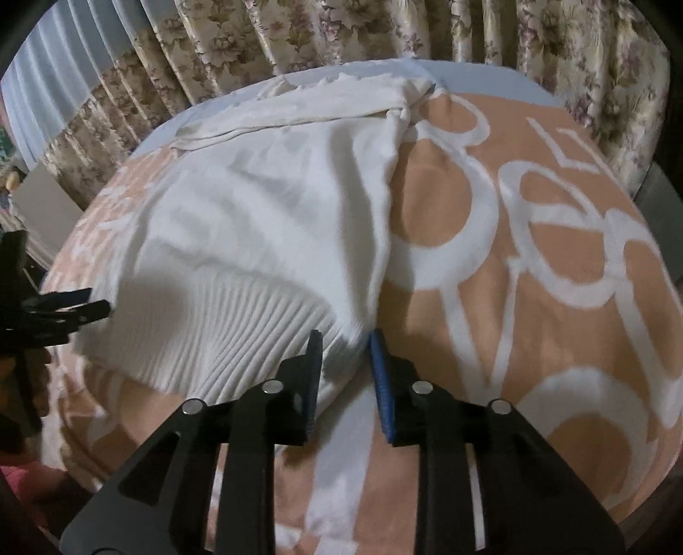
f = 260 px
measured depth of the sweater at (265, 222) = 20.7 cm.
the surface at (176, 157) behind the bedspread at (533, 278) (depth) = 22.7 cm.
proximity winner the surface at (341, 172) vs the surface at (341, 390) = The surface at (341, 390).
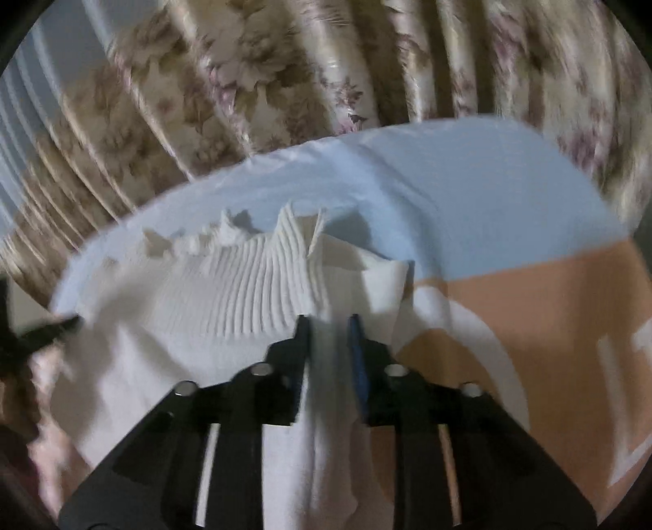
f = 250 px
measured depth of the surface at (353, 459) = 9.4 cm.
the surface at (369, 110) behind the surface at (135, 241) (depth) = 7.3 cm.
proximity winner the surface at (533, 337) vs the sweater at (195, 326) = The surface at (533, 337).
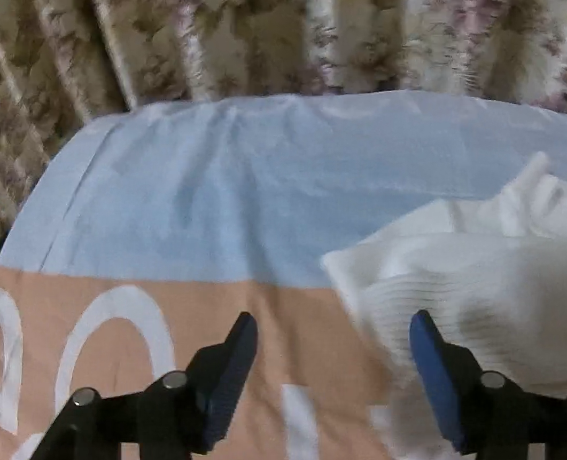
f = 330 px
measured depth of the surface at (103, 155) = 31.6 cm.
the surface at (456, 118) behind the surface at (464, 254) (depth) = 11.3 cm.
proximity winner the blue-and-orange sheet at (235, 211) vs the surface at (545, 40) = The blue-and-orange sheet at (235, 211).
